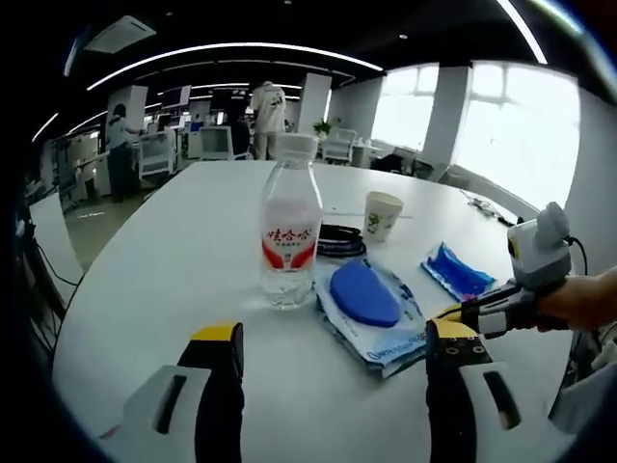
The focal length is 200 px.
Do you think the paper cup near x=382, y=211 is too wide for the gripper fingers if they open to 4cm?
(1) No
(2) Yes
2
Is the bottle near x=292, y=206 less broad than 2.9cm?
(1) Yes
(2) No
2
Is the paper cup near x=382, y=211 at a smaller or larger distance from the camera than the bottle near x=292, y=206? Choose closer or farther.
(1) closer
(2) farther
2
